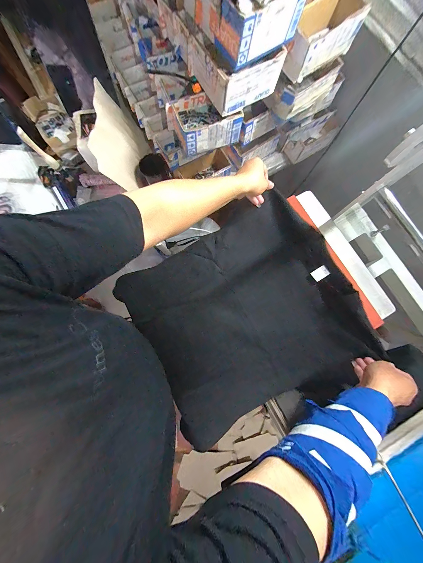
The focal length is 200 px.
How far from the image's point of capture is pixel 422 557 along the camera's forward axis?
303mm

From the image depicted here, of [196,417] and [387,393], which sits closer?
[387,393]

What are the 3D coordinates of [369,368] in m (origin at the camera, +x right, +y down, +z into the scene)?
(0.300, 0.166, 0.384)

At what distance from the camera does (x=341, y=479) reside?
22.5cm

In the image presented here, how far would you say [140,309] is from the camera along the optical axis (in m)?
0.504

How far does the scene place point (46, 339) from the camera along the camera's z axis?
0.651ft

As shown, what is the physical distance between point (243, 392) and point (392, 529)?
29.3 centimetres

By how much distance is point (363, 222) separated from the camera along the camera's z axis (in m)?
0.672

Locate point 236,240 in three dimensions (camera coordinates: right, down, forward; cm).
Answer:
(6.5, -10.9, 52.9)

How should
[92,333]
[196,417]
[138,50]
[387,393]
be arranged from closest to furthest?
[92,333] < [387,393] < [196,417] < [138,50]

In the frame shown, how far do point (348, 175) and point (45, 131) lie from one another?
3.493ft

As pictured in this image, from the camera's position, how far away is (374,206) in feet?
2.152

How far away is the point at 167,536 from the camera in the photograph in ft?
0.612

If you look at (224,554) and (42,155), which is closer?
(224,554)

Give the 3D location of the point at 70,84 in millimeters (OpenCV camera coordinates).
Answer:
(-638, -892, 915)

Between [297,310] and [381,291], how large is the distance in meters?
0.241

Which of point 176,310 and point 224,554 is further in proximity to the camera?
point 176,310

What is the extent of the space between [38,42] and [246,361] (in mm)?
1350

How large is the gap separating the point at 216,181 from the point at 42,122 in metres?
0.754

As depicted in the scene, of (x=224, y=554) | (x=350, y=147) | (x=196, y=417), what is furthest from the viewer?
(x=350, y=147)

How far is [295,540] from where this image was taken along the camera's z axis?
7.50 inches

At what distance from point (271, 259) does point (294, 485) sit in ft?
1.359

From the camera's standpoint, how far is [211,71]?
0.423 metres
